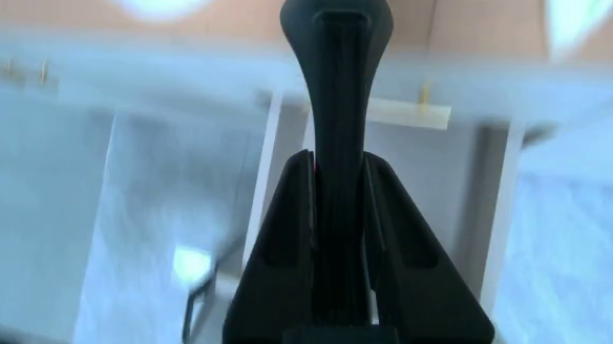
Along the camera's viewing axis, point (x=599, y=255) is 73.4 cm out.
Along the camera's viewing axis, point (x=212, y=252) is 108.3 cm out.
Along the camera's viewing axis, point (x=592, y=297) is 74.3 cm out.
